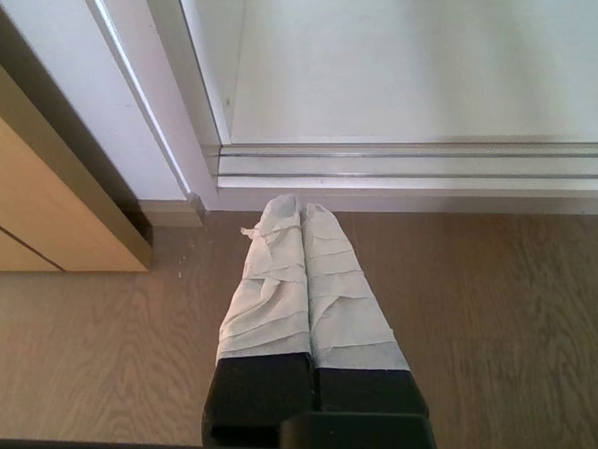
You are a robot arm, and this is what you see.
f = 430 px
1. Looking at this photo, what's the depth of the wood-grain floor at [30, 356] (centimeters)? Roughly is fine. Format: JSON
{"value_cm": 66}
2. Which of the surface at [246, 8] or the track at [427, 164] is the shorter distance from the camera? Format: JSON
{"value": "track at [427, 164]"}
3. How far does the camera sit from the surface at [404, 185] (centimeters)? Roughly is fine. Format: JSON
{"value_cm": 71}
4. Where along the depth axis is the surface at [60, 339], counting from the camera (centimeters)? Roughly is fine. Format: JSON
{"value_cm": 67}
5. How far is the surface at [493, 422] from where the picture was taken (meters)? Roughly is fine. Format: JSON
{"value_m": 0.63}
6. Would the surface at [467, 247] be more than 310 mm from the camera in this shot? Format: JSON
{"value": true}
